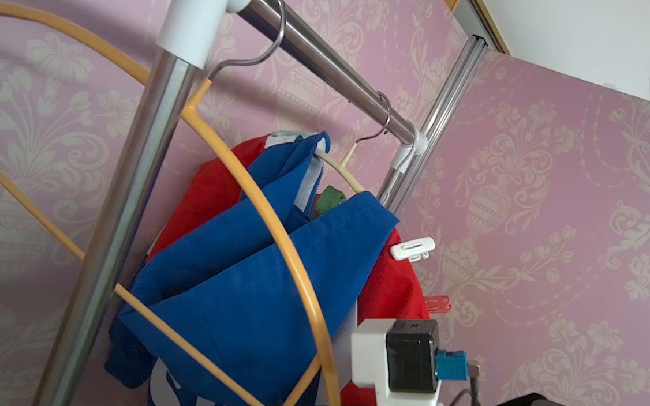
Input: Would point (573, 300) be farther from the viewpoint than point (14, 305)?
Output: Yes
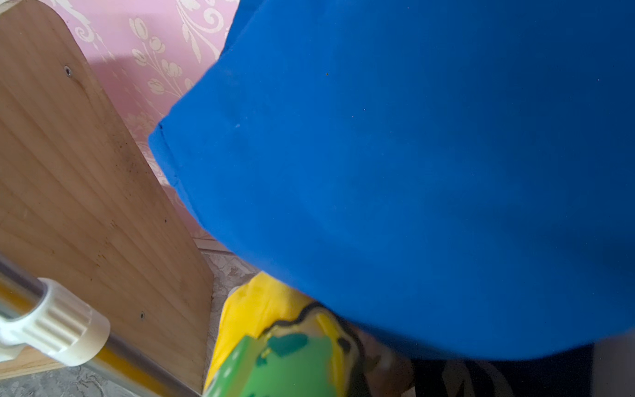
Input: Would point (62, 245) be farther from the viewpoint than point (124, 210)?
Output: No
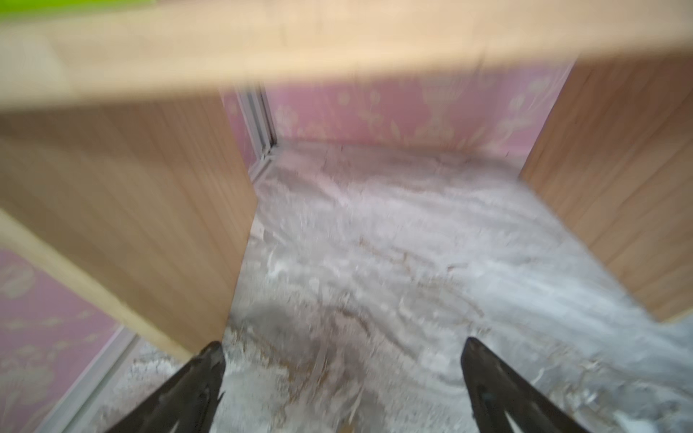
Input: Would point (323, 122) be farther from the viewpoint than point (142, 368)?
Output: Yes
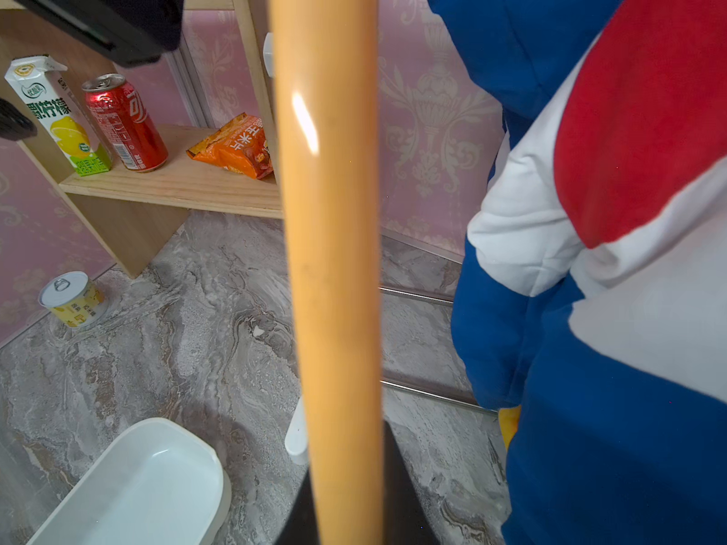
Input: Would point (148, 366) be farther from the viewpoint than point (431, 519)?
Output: Yes
